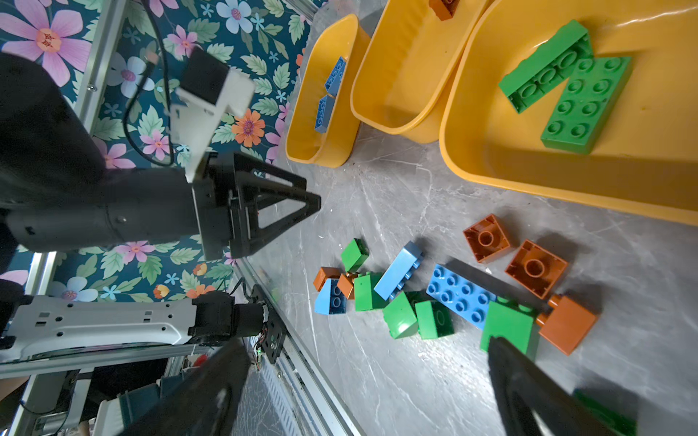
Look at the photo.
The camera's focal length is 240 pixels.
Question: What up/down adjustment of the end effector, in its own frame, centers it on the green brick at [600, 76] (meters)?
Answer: 0.089 m up

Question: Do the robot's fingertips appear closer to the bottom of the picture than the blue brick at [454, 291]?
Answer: yes

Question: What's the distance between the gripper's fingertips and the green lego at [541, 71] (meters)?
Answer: approx. 0.253 m

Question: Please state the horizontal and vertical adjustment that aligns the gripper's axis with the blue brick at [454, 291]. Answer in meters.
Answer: 0.089 m right and 0.084 m down

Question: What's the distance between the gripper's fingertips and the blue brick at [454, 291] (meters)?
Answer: approx. 0.168 m

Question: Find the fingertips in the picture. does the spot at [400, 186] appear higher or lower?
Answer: higher

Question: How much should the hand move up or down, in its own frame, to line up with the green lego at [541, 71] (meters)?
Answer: 0.093 m up

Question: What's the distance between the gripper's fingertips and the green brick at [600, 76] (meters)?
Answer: approx. 0.246 m

